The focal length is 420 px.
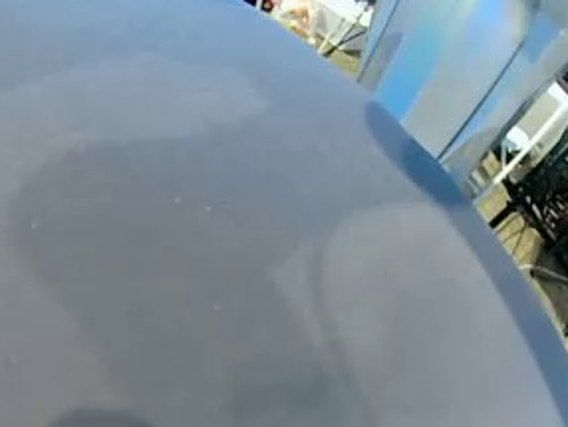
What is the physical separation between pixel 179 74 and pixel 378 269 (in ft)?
0.824

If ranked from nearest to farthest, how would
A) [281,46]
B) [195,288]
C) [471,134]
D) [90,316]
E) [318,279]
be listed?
[90,316] → [195,288] → [318,279] → [281,46] → [471,134]

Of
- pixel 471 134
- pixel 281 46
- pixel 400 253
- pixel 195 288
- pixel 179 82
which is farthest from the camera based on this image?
pixel 471 134

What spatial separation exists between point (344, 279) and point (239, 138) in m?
0.144

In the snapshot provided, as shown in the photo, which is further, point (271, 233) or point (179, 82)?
point (179, 82)

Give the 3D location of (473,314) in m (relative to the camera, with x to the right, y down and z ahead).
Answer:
(0.169, 0.074, 0.334)

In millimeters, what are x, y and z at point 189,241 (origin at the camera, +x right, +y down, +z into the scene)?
(-62, 18, 270)

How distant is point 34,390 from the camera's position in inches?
6.97

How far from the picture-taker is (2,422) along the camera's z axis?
160mm

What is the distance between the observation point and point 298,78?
0.448 meters

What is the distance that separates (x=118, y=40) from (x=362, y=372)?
1.271ft

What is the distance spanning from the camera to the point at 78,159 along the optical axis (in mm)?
282

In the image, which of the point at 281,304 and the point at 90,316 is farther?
the point at 281,304

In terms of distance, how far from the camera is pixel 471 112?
0.728m

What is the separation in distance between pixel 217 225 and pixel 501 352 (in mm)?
266

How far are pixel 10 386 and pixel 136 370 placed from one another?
0.071 metres

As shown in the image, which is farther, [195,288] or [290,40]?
[290,40]

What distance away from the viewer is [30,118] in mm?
295

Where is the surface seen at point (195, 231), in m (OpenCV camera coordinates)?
(-0.059, 0.012, 0.277)

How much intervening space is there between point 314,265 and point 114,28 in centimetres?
33.8

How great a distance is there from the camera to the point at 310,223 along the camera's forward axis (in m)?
0.318

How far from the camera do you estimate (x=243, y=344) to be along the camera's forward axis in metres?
0.239

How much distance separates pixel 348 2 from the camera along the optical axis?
230.2 cm
